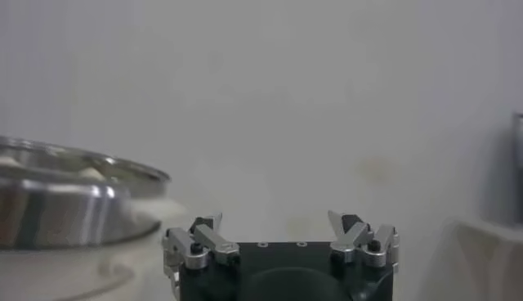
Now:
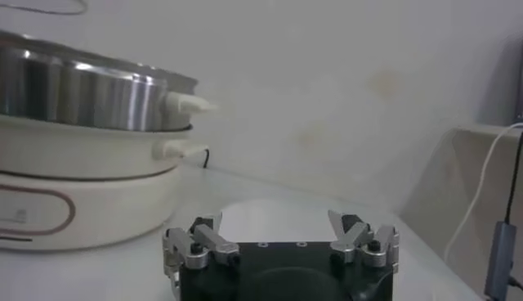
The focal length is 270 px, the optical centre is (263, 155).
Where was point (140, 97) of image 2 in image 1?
[97, 212]
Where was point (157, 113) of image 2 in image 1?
[116, 225]
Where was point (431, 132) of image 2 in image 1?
[433, 225]
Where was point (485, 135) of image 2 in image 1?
[491, 234]
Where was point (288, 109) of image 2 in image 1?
[279, 197]
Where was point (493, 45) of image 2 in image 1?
[485, 138]
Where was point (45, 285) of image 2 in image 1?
out of view
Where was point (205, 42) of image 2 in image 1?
[199, 129]
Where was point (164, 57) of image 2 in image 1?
[159, 142]
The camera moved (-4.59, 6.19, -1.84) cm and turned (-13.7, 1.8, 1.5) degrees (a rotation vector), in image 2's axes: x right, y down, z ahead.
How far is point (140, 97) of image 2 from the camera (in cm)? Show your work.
Same point in image 1: (97, 212)
Lens distortion: small
Corrected for the turn = (97, 212) rotated by (13.7, -1.8, -1.5) degrees = (90, 151)
Parallax in y = 151 - 97 = 54 px
Pixels from centre = 151 - 155 = -4 px
Depth = (focal length * move down - pixels from centre * move ahead) / parallax = (270 * 6.19 - (-4) * (-1.84)) / 54 = (1671.3 - 7.36) / 54 = 1663.94 / 54 = 30.8 cm
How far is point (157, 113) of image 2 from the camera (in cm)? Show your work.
Same point in image 1: (116, 225)
Lens distortion: small
Corrected for the turn = (116, 225) rotated by (13.7, -1.8, -1.5) degrees = (111, 163)
Parallax in y = 163 - 113 = 50 px
Pixels from centre = 163 - 155 = 8 px
Depth = (focal length * move down - pixels from centre * move ahead) / parallax = (270 * 6.19 - 8 * (-1.84)) / 50 = (1671.3 - (-14.72)) / 50 = 1686.02 / 50 = 33.7 cm
